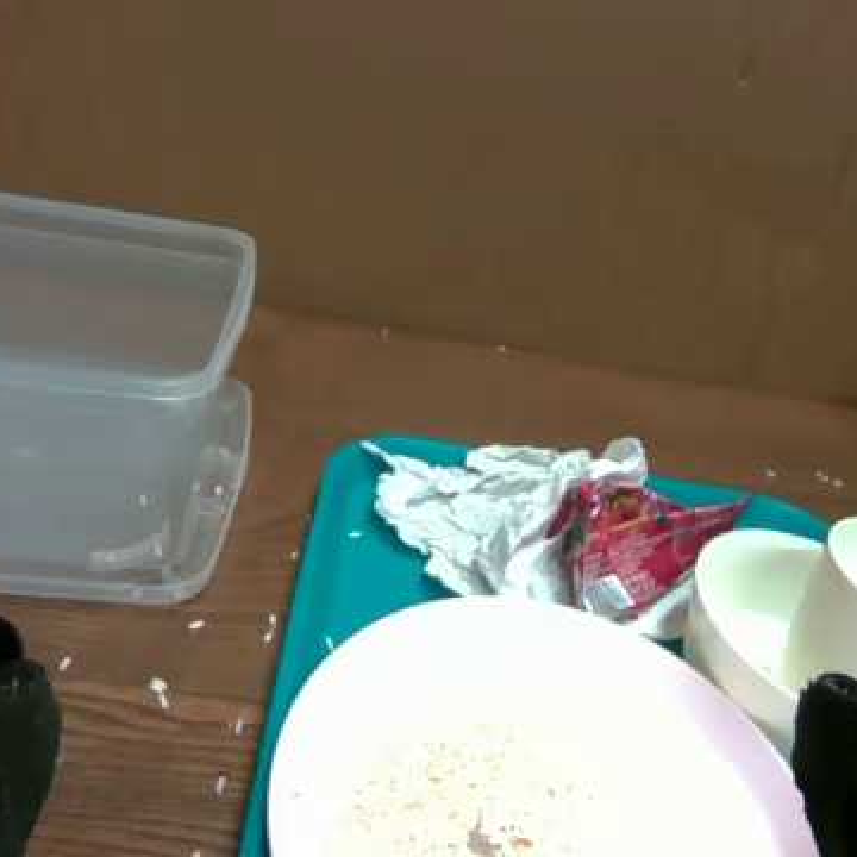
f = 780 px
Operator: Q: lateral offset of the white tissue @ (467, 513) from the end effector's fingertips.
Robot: 0.018 m to the right.
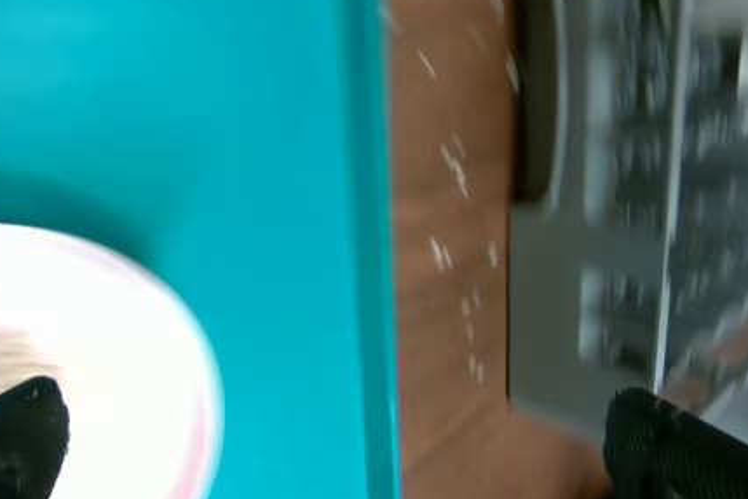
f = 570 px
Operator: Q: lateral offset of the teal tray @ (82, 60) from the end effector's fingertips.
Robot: 0.095 m to the left.
